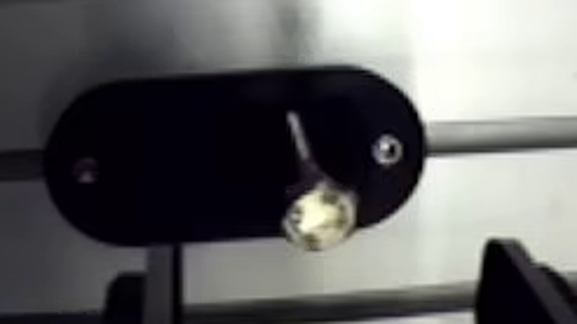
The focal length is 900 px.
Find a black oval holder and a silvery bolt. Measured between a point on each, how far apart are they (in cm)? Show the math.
Black oval holder: at (198, 160), depth: about 24.2 cm
Silvery bolt: at (310, 198), depth: about 19.9 cm
Gap across the image: about 2.6 cm
Depth gap = 24.2 - 19.9 = 4.3 cm
Straight-line distance = sqrt(gap across the image^2 + depth gap^2) = sqrt(2.6^2 + 4.3^2) = 5.0 cm
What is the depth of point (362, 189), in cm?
24.5
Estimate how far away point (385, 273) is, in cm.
26.2
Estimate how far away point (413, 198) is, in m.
0.256
